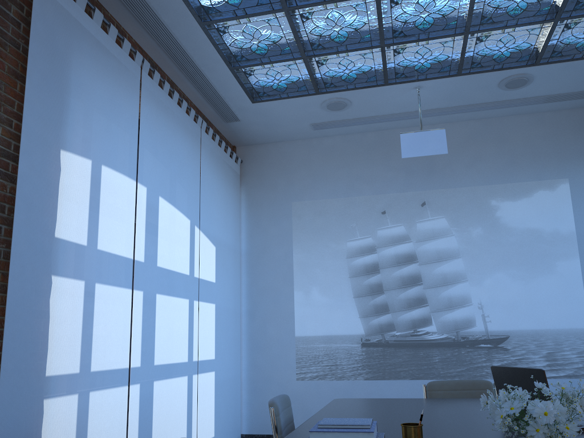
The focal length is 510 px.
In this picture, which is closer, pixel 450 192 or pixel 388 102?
pixel 388 102

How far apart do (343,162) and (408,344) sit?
2.54 m

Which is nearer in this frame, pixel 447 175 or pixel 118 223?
pixel 118 223

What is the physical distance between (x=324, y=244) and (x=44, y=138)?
407cm

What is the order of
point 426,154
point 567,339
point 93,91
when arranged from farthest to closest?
point 567,339 → point 426,154 → point 93,91

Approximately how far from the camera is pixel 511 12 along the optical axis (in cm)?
443

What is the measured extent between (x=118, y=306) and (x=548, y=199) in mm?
5107

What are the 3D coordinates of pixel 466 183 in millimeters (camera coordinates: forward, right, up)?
(6424, 2215, 710)

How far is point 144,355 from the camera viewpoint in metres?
4.23

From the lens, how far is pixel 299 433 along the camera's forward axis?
239 centimetres

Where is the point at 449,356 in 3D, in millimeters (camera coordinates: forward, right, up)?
(6082, 1891, -1408)

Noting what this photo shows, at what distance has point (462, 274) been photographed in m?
6.23

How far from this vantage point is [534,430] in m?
1.36

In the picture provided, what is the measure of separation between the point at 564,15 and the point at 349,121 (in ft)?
8.70

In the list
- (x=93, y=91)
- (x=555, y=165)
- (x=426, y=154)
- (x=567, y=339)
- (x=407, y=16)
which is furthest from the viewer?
(x=555, y=165)

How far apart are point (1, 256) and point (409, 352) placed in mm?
4706

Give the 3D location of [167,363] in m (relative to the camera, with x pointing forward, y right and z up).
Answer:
(4.63, -1.14, -1.14)

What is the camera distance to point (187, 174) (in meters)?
5.36

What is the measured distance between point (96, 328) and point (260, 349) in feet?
10.7

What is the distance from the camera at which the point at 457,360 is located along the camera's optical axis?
6053mm

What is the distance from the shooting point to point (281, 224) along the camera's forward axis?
6.89m

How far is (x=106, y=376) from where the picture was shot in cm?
370

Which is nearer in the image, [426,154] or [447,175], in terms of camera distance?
[426,154]
